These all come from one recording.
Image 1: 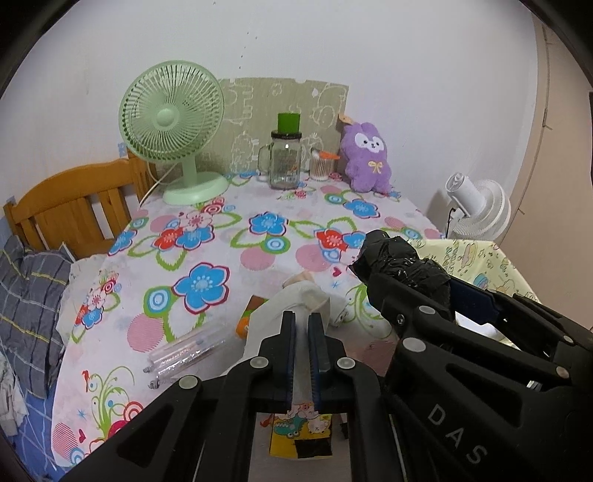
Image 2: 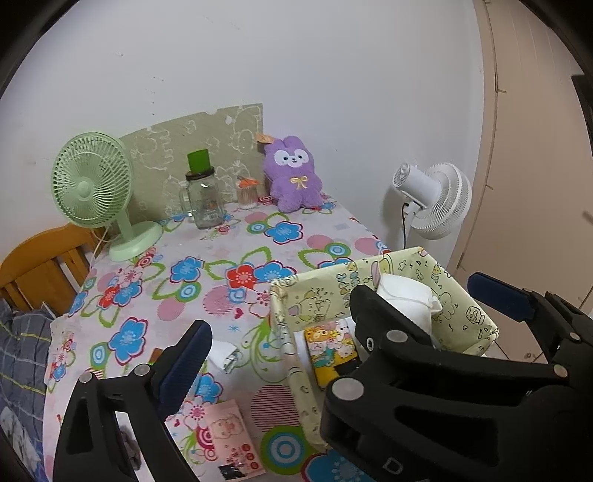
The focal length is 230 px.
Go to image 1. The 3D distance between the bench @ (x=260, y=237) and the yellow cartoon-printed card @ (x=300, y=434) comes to 31 centimeters.
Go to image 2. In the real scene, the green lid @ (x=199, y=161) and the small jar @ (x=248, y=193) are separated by 16 centimeters, point to point.
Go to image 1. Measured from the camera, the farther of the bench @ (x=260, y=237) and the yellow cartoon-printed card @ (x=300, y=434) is the bench.
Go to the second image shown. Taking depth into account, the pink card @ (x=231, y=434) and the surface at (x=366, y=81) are 88 centimeters apart.
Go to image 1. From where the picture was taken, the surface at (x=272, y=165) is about 50 centimeters away.
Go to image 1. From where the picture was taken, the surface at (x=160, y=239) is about 37 centimeters away.
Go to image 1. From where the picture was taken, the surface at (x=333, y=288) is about 31 centimeters away.
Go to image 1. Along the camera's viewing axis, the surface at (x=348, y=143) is 55 centimeters out.
